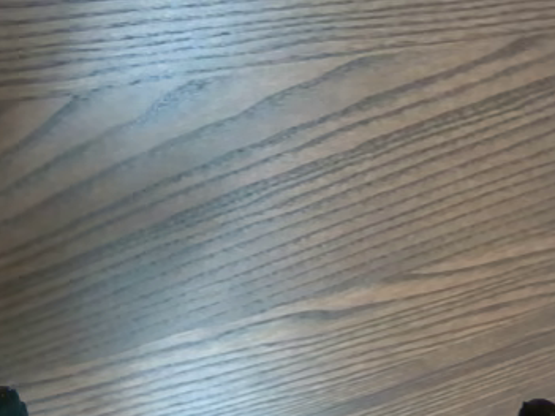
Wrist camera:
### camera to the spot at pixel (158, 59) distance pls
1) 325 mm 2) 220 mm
2)

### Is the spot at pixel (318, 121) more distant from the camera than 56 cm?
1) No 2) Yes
1)

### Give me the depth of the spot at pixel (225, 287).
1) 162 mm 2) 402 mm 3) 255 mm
3)

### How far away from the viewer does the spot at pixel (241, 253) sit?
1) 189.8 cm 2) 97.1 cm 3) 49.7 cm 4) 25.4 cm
4)

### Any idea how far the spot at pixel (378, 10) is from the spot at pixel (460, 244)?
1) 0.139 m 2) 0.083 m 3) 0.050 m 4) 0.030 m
1)

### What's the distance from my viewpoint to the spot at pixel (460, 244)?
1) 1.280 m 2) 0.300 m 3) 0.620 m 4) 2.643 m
2)

